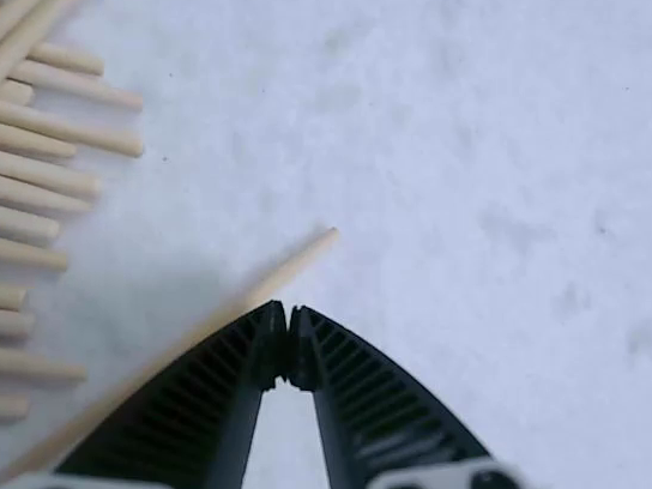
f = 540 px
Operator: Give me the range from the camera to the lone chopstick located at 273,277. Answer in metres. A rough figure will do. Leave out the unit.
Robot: 0.14
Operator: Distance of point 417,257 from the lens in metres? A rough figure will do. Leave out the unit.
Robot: 0.16
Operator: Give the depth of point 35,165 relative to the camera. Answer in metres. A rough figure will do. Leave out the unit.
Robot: 0.12
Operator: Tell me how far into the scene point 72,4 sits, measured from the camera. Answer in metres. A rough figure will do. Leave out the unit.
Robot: 0.13
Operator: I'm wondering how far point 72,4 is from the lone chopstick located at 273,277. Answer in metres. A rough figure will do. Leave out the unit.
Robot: 0.08
